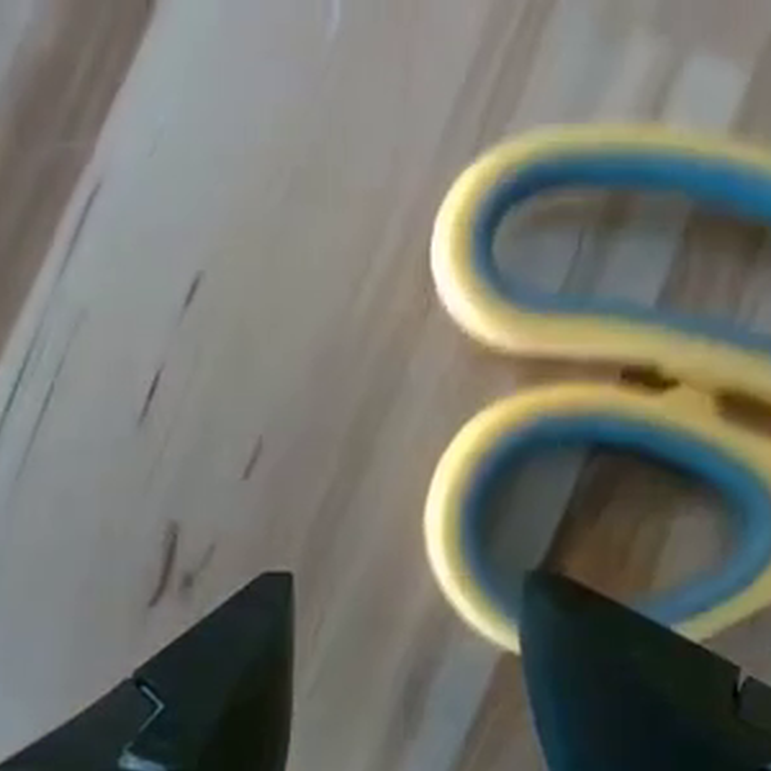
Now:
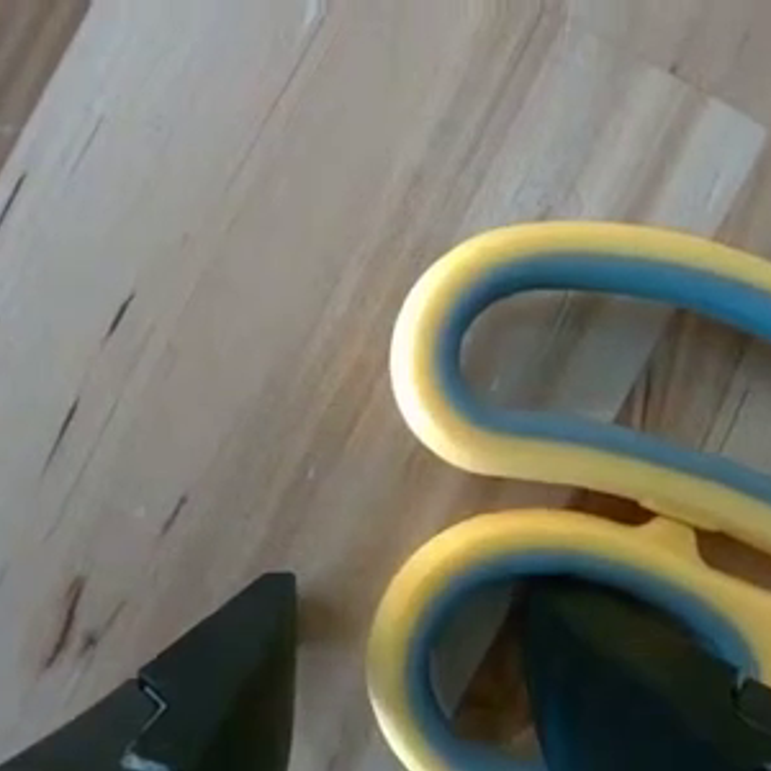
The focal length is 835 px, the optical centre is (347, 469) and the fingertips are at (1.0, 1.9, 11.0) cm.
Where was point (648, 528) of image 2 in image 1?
[670, 392]
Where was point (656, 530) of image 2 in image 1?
[677, 394]
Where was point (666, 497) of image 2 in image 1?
[685, 361]
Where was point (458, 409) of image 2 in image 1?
[491, 291]
